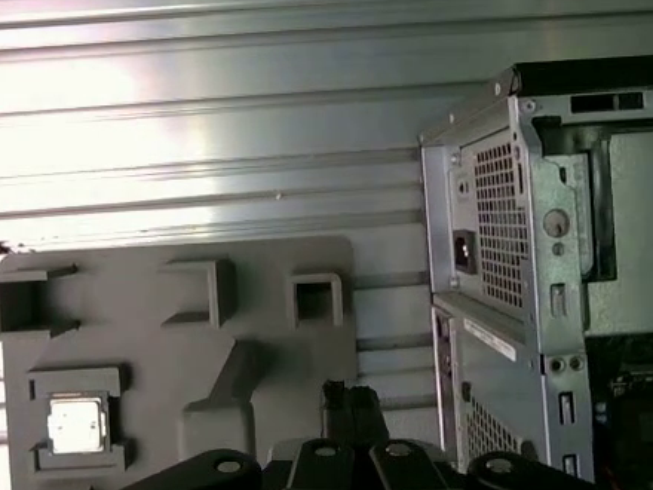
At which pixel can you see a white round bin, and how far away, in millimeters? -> I don't see the white round bin anywhere in the frame.
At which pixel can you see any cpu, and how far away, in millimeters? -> 79,423, 354 millimeters
